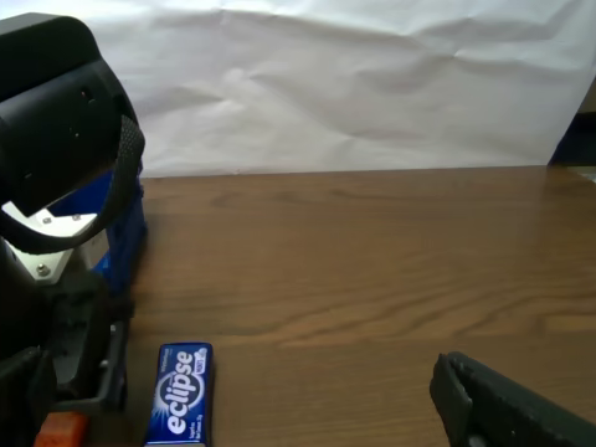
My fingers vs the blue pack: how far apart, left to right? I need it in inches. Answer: Left by 2 inches.
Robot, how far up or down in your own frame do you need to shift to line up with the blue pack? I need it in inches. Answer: Down by 6 inches.
